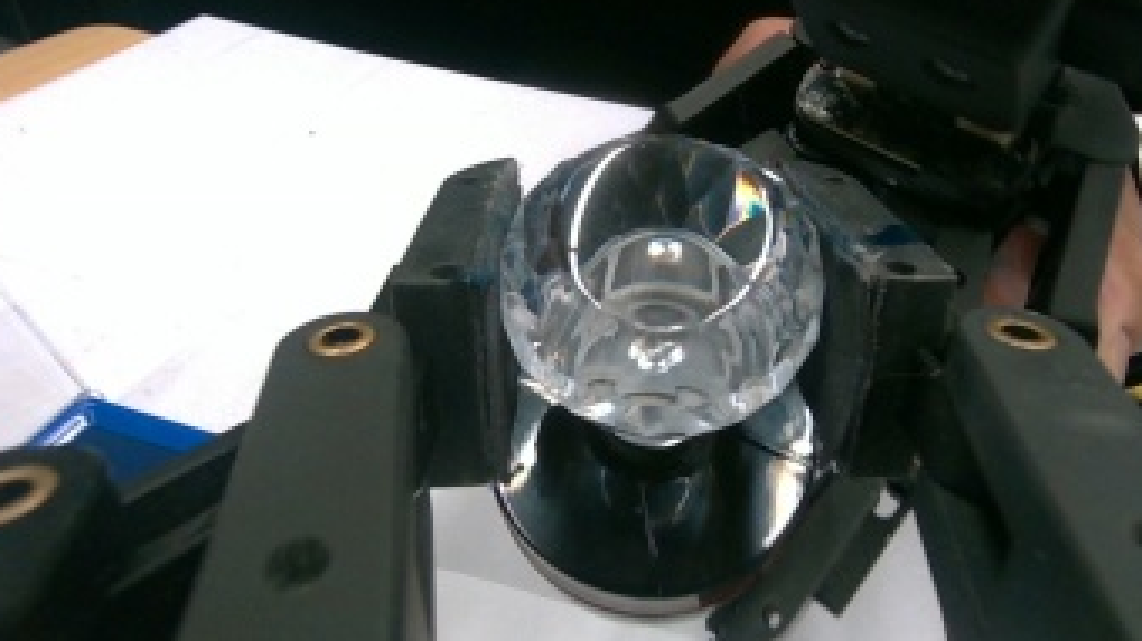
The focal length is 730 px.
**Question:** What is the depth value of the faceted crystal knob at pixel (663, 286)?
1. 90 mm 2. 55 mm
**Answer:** 1. 90 mm

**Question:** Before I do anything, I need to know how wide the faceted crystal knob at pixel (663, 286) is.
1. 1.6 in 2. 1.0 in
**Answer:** 1. 1.6 in

